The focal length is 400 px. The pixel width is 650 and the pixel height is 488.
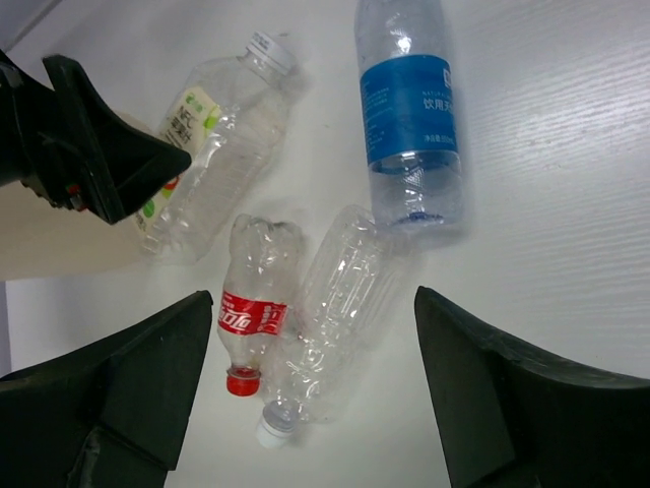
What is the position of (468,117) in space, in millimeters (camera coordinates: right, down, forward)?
(104, -95, 294)

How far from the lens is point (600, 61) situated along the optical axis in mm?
253

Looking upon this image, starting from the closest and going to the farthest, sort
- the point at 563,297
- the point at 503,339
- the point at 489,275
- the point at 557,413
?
the point at 557,413 < the point at 503,339 < the point at 563,297 < the point at 489,275

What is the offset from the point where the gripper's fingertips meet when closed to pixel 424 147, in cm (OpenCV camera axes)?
(6.6, -8.1, 10.3)

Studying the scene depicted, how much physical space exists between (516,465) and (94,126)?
0.262 meters

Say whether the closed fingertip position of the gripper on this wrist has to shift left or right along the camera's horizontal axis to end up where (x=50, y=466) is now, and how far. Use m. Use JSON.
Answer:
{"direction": "left", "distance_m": 0.040}

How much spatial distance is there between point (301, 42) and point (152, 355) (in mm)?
348

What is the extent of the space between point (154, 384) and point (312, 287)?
22.5 cm

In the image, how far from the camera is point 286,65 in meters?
0.343

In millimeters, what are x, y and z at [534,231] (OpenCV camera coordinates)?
(141, -11, 271)

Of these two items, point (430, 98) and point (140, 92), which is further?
point (140, 92)

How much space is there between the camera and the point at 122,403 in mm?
85

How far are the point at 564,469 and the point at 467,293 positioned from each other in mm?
242

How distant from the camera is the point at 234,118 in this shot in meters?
0.325

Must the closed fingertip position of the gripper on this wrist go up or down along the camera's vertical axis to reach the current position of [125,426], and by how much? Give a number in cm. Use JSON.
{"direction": "down", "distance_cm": 2.0}

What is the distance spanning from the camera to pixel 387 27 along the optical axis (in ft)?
0.890

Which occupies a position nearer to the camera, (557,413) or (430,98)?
(557,413)

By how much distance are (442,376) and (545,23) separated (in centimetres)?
26.8

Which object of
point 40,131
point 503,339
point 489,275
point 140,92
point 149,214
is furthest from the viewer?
point 140,92

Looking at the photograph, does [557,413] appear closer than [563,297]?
Yes

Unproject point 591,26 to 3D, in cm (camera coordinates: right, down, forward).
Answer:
(17.1, -14.2, 25.6)

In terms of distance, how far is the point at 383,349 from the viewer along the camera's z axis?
1.071 ft

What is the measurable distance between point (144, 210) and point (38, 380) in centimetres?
31.5

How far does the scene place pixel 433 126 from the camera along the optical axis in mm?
254

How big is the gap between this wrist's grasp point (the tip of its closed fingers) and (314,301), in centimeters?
18.2

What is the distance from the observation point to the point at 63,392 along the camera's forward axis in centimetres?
6.7

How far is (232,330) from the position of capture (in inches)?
13.03
